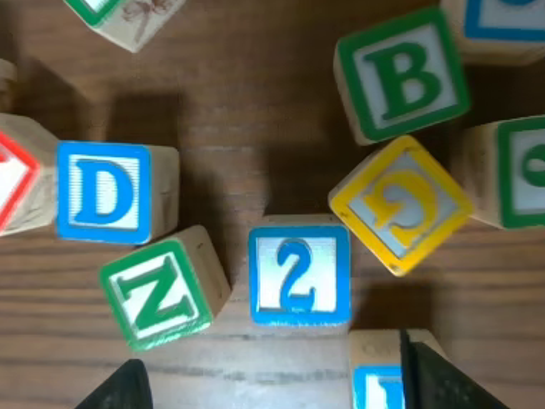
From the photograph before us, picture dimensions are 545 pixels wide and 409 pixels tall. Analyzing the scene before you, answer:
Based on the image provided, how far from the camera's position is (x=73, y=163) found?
0.140m

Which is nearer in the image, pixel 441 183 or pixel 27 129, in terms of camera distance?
pixel 441 183

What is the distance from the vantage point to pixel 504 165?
0.128 metres

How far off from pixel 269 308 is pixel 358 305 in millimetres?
42

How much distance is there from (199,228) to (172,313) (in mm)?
34

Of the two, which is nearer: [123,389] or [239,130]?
[123,389]

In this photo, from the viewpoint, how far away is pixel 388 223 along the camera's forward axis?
132 mm

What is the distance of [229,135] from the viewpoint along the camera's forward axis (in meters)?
0.165

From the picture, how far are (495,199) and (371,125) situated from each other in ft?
0.134

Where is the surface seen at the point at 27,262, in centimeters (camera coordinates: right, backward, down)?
(-9.5, -17.7, 2.3)

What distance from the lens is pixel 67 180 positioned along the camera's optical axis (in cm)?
14.1

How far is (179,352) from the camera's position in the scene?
0.571 feet

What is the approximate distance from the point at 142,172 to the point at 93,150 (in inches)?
0.64

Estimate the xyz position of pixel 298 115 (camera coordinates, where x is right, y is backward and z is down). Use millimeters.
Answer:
(9, -162, -31)

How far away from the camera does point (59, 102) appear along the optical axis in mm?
170

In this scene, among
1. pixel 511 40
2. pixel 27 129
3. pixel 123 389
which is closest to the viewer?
pixel 123 389

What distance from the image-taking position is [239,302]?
17.0cm

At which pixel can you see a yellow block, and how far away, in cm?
[398, 203], 13.1 cm
